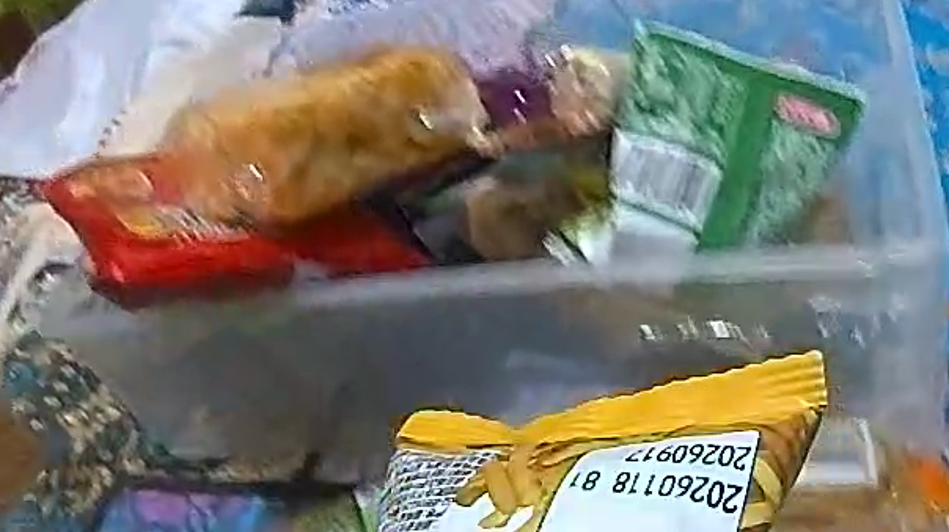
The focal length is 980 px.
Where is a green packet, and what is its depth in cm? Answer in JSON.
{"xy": [725, 143], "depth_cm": 20.9}
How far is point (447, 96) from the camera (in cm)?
24.5
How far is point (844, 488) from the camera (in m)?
0.20
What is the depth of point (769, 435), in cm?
11.3
